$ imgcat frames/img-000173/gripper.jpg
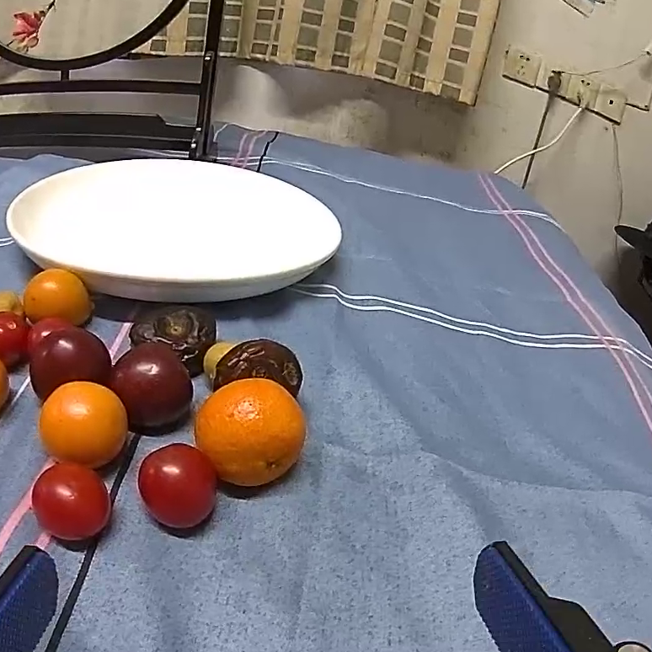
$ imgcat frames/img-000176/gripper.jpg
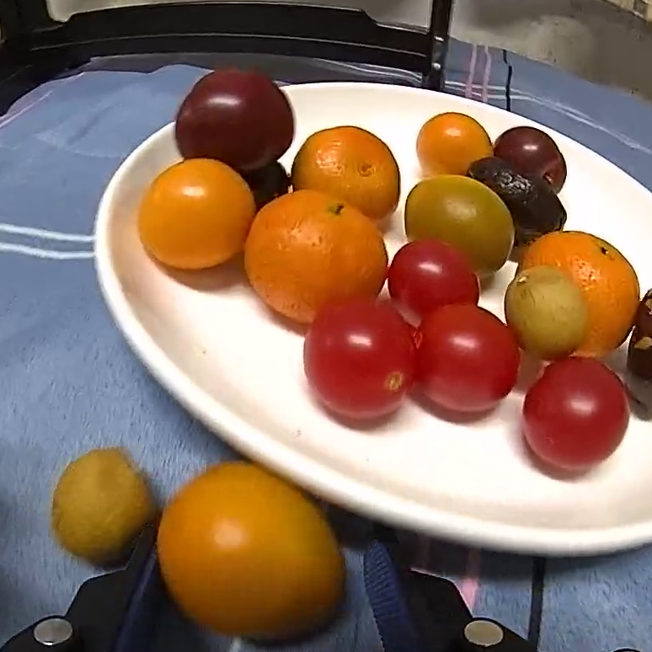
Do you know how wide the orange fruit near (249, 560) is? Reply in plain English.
It measures about 3.7 centimeters.
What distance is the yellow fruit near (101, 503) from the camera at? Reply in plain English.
It's about 11.2 centimeters away.
